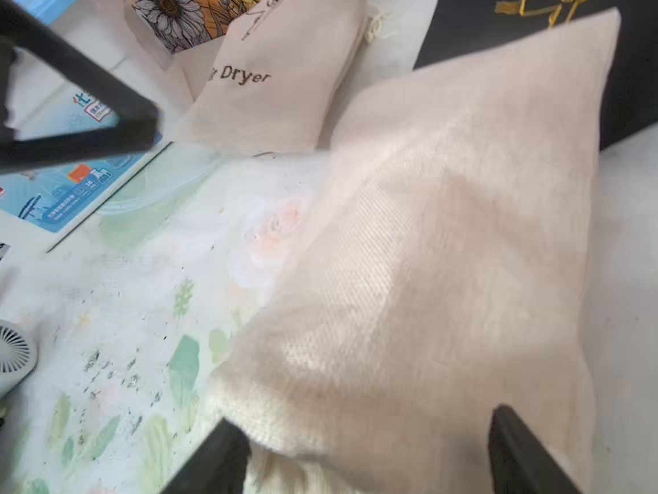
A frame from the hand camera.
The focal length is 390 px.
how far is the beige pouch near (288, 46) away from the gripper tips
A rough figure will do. 318 mm
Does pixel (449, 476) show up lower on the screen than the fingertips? yes
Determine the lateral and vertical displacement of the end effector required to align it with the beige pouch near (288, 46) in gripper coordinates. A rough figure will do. 71 mm to the left, 54 mm up
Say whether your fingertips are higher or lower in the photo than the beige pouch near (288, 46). lower
